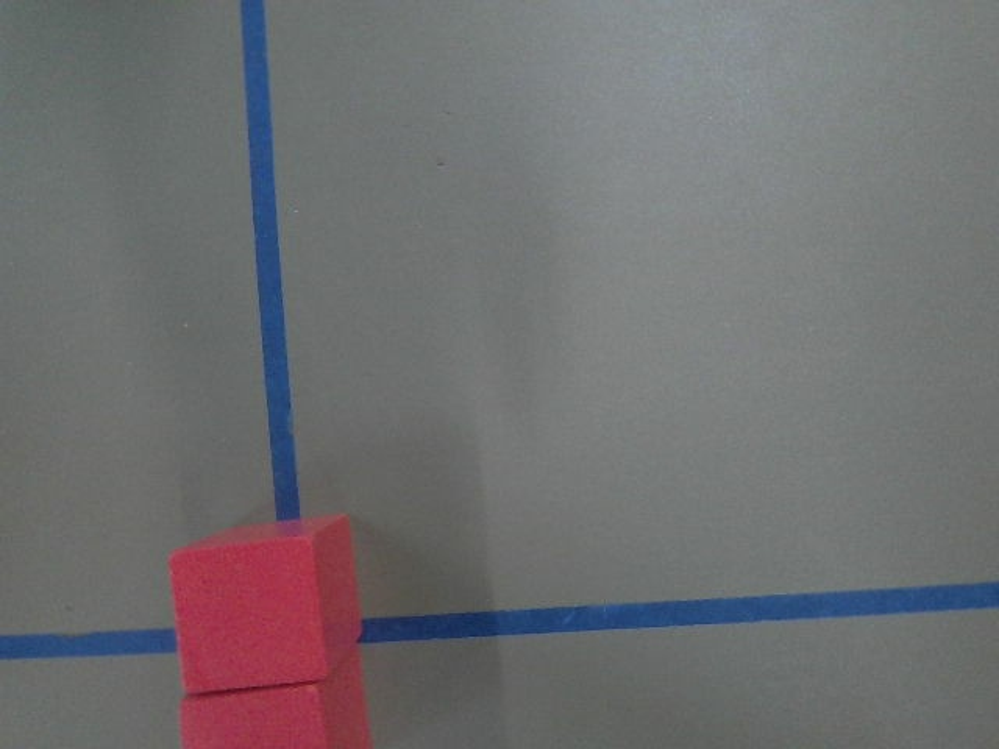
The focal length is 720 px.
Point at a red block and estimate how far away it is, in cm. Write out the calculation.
Position in the image: (266, 593)
Opposite edges: (175, 615), (357, 594)
Span in pixels = sqrt((357 - 175)^2 + (615 - 594)^2) = 183 px
Real span ≈ 6.6 cm
Distance = focal length * real span / span in pixels = 720 * 6.6 / 183 = 26.0 cm
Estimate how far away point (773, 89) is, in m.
0.289
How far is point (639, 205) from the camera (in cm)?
29.1
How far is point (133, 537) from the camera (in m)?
0.301
